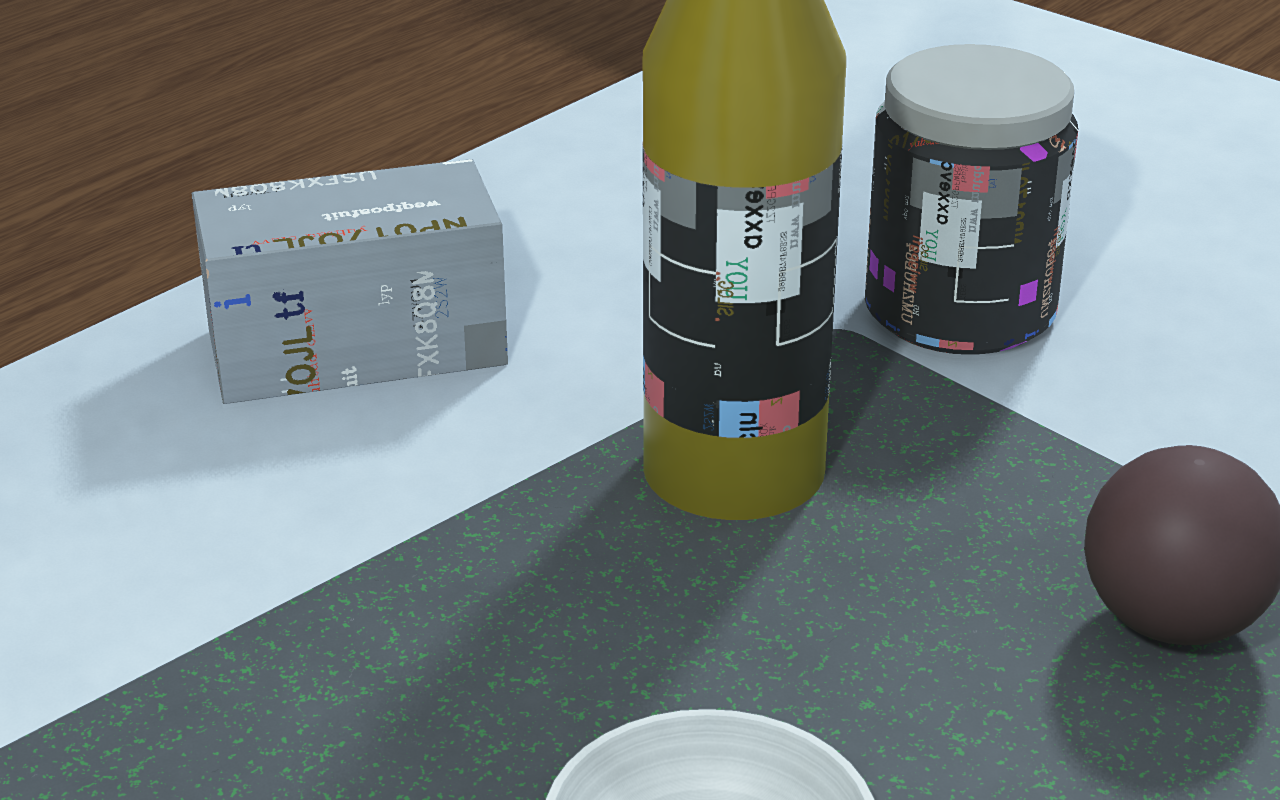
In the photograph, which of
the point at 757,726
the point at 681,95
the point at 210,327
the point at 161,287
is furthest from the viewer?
the point at 161,287

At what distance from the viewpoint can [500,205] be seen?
1.118 meters

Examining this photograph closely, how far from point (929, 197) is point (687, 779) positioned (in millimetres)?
322

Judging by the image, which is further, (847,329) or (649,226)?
(847,329)

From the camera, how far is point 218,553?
868 mm

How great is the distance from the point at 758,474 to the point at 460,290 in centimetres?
17.1

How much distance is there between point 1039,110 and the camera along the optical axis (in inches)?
36.86

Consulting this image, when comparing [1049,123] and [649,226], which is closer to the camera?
[649,226]

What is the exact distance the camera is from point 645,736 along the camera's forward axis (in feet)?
2.420

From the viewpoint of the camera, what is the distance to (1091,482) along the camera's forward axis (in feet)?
2.977

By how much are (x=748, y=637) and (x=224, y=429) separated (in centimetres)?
26.2

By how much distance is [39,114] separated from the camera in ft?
8.915

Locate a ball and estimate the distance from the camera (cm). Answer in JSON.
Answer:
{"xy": [1185, 545], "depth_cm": 77.3}

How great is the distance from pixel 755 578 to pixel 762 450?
0.170 ft

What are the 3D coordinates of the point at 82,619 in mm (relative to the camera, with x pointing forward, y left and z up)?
(833, 212, -83)

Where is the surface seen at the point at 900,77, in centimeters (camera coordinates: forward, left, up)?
(96.5, -11.5, 14.2)

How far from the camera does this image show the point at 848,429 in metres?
0.941

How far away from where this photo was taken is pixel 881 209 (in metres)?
0.979
